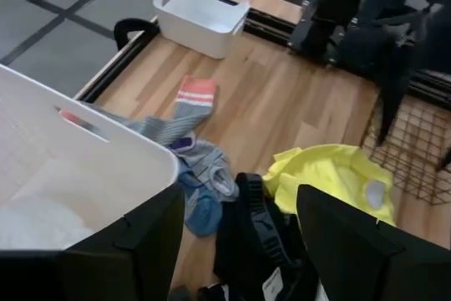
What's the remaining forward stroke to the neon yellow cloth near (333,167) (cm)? 33.8
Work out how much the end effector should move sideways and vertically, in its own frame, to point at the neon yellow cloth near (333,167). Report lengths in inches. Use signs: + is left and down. -7.7, 5.1
